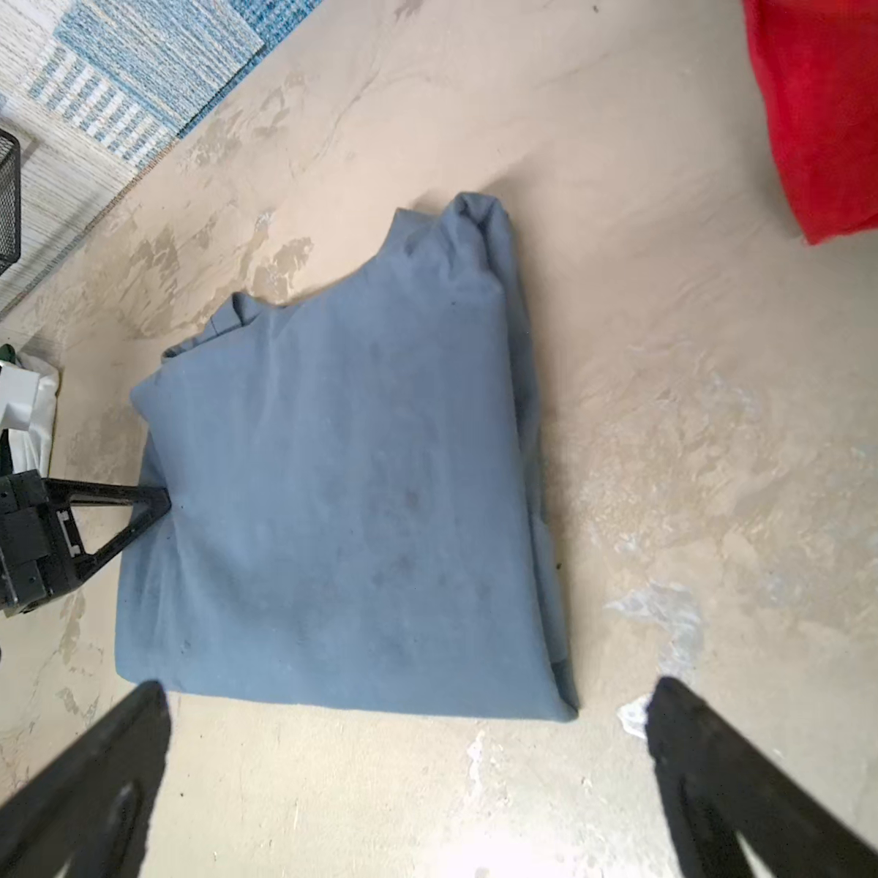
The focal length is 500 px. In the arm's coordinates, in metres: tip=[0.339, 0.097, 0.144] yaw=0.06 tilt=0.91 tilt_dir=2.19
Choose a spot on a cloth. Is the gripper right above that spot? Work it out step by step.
Cloth: at (344, 494)
Going straight down, the gripper lands at: (583, 643)
Gap right in the image: about -0.109 m
Gap up in the image: about 0.063 m
Image right, in the arm's axes = (cos(yaw), sin(yaw)) = (cos(0.06), sin(0.06)) = (0.998, 0.060)
Image up, in the arm's axes = (-sin(yaw), cos(yaw)) = (-0.060, 0.998)
Move = gap right * image right + gap up * image up = -0.109 * (0.998, 0.060) + 0.063 * (-0.060, 0.998) = (-0.113, 0.056) m
Goal = tip + move = (0.339, 0.097) + (-0.113, 0.056) = (0.226, 0.153) m
Length of the move = sqrt((-0.113)^2 + 0.056^2) = 0.126 m
Lined up (within 0.02 m)? 0.126 >= 0.02, so no
